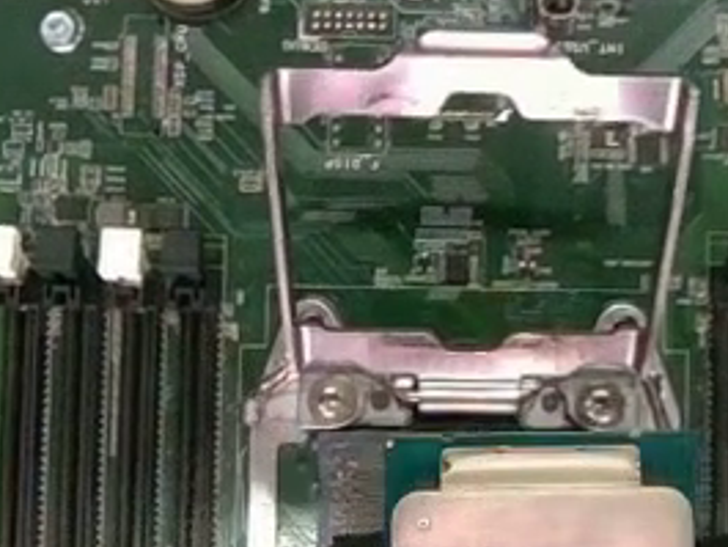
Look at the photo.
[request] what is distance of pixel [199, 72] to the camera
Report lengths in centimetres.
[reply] It's 19.9 centimetres away.
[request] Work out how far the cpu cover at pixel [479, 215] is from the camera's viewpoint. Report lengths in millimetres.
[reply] Close to 196 millimetres.
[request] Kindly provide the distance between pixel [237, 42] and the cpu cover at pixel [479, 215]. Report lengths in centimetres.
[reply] They're about 5.4 centimetres apart.
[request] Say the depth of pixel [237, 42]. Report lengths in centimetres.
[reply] That's 19.8 centimetres.
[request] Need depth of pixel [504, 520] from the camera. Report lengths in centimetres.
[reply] About 15.9 centimetres.
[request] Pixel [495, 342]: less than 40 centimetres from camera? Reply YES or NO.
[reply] YES
